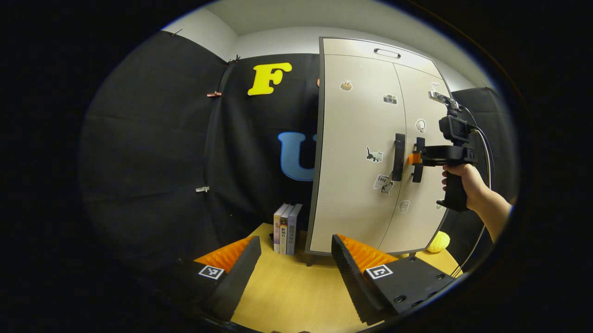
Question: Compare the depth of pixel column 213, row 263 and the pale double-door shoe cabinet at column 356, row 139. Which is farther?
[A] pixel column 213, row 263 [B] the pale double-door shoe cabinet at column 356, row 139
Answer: [B] the pale double-door shoe cabinet at column 356, row 139

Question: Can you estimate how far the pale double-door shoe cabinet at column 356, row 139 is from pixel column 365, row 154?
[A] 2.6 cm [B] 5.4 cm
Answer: [B] 5.4 cm

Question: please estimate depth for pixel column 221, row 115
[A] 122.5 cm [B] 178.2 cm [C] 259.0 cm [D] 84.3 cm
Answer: [D] 84.3 cm

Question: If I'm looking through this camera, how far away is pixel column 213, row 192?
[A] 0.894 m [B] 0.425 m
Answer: [A] 0.894 m

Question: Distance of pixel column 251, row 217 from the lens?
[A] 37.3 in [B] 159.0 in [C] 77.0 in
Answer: [A] 37.3 in

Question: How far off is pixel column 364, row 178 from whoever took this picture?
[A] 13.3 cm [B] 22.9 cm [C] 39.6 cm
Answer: [C] 39.6 cm

